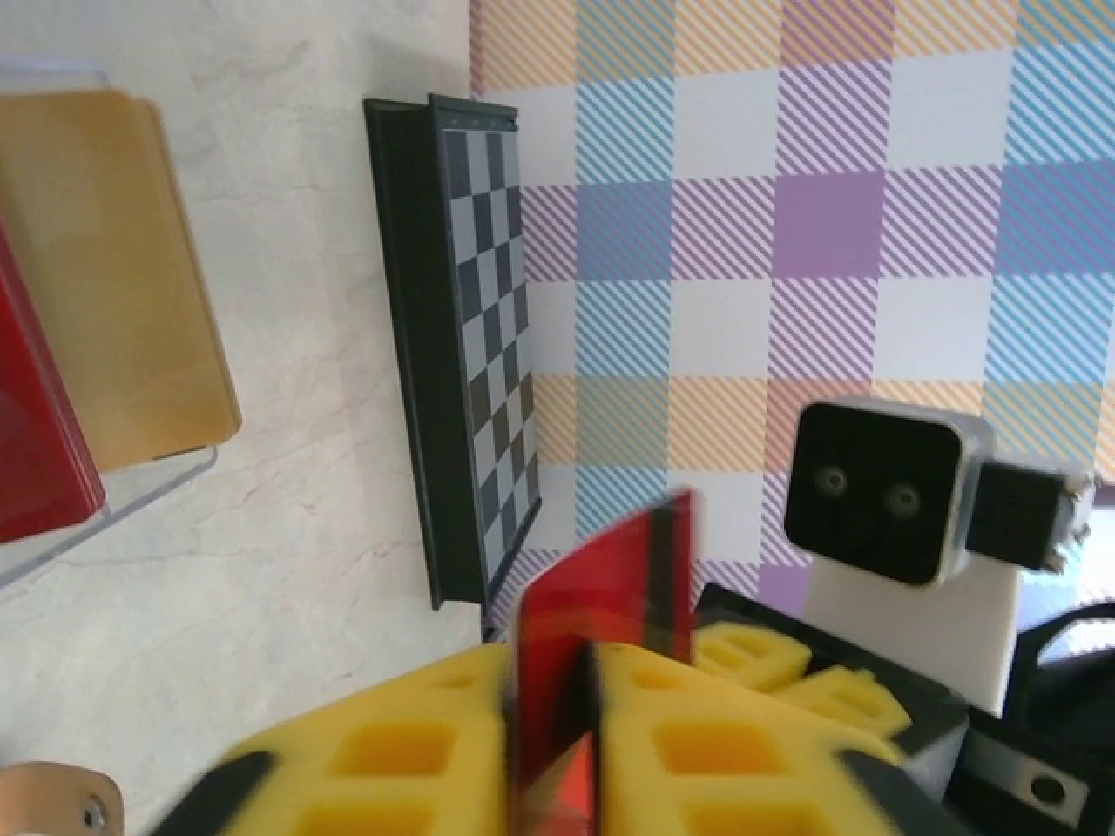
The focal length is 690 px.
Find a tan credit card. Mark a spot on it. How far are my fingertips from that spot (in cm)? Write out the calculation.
Where the fingertips would meet: at (553, 679), depth ≈ 9.3 cm
Tan credit card: at (91, 204), depth ≈ 15.2 cm
Ahead = object depth − fingertip depth = 15.2 − 9.3 = 5.9 cm
Right of the fingertips ≈ -10.3 cm
Down from the fingertips ≈ -8.3 cm
Distance = √(ahead² + right² + down²) = √(5.9² + (-10.3)² + (-8.3)²) = 14.5 cm
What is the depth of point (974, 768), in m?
0.15
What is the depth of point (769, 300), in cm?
60.5
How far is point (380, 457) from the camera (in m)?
0.43
